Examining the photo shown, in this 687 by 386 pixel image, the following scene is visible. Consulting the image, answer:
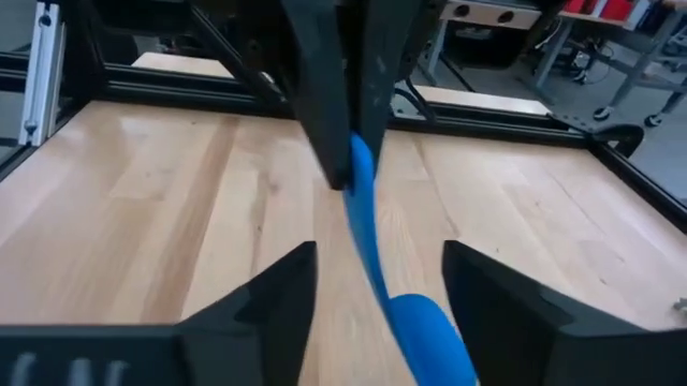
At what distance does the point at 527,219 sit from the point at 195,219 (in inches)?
13.13

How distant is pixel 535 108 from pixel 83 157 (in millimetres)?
673

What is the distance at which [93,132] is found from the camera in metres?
0.38

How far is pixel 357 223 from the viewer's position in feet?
0.32

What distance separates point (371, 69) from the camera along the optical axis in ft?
0.32

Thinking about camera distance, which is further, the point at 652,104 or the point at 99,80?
the point at 652,104

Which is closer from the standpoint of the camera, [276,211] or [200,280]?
[200,280]

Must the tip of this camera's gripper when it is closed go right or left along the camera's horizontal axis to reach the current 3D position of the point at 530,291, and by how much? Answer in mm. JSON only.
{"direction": "right", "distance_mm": 27}

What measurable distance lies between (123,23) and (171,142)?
0.895 feet

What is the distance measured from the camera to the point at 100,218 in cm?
28.5

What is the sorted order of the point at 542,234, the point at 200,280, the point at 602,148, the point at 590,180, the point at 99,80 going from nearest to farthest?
the point at 200,280
the point at 542,234
the point at 99,80
the point at 590,180
the point at 602,148

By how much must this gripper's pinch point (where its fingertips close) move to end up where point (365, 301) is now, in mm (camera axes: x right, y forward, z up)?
(5, 151, -62)

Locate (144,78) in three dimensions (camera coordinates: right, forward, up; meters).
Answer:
(-0.265, 0.453, 0.153)

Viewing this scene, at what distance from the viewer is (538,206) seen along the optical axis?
15.40 inches

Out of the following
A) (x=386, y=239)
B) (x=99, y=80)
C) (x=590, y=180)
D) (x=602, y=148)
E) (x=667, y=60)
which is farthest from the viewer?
(x=667, y=60)

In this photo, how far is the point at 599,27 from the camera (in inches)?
113.10

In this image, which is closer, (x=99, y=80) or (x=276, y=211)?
(x=276, y=211)

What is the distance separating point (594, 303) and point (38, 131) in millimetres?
548

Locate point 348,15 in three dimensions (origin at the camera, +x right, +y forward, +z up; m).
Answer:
(0.001, 0.104, 0.054)

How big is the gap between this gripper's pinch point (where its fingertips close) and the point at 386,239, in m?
0.21

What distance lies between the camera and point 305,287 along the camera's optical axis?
8.5 cm

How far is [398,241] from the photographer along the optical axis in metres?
0.32

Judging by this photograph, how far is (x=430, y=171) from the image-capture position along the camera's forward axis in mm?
415

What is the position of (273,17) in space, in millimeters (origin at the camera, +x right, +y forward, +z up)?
(-25, 122, 63)

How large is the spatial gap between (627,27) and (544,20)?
356.8 centimetres

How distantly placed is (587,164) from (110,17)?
1.847ft

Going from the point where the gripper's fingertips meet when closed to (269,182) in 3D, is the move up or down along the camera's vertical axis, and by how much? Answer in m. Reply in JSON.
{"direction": "up", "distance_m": 0.031}
